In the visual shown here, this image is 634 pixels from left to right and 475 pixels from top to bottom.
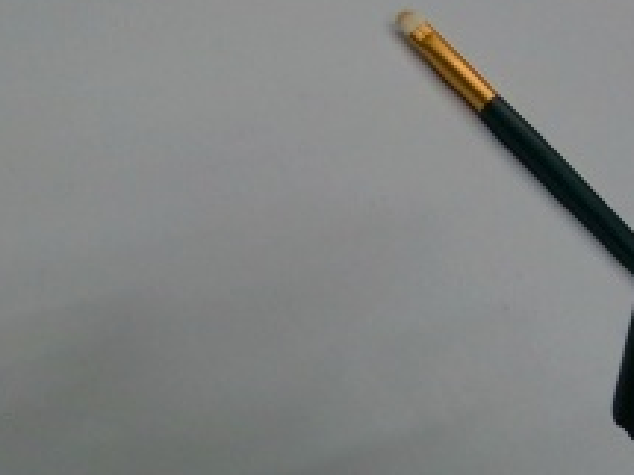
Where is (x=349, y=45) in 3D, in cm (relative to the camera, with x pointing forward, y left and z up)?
(20.9, -1.0, 6.1)

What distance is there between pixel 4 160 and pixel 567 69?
178 millimetres

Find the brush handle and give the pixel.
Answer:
[558,181]

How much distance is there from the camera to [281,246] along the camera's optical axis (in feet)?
0.546

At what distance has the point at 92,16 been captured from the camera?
7.66 inches

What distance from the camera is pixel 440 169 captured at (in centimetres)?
19.1

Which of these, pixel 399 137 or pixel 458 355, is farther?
pixel 399 137

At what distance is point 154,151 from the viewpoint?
173 millimetres

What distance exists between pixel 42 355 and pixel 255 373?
0.049 m

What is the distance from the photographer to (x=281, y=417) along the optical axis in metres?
0.144

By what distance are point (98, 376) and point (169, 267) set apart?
3.2 centimetres

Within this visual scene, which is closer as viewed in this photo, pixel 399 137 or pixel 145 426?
pixel 145 426

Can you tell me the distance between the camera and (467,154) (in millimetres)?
195

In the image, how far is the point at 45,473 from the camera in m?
0.127

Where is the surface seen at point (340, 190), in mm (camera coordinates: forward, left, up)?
(179, -6, 13)

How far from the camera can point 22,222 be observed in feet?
0.506

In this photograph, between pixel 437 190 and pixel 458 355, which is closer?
pixel 458 355

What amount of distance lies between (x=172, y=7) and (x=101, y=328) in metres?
0.111
